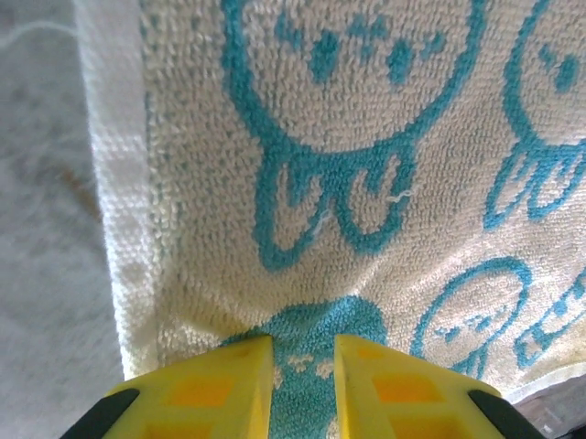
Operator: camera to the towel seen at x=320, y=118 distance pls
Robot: 6.8 cm
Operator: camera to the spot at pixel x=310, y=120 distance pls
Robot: 6.8 cm
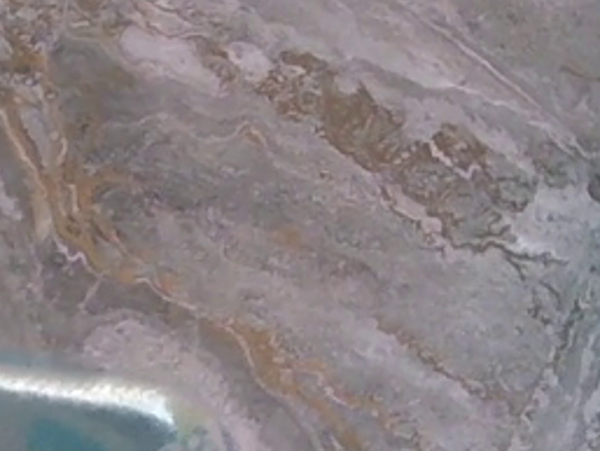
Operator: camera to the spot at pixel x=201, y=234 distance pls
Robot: 31.9 cm
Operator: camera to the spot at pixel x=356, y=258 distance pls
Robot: 34.5 cm
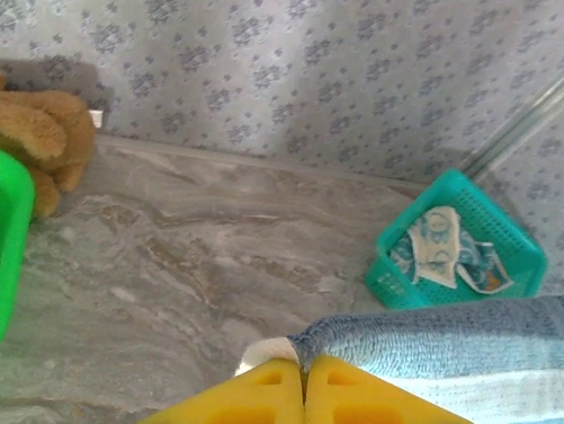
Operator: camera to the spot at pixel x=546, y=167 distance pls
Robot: 84.7 cm
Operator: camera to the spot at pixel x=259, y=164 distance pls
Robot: 81.7 cm
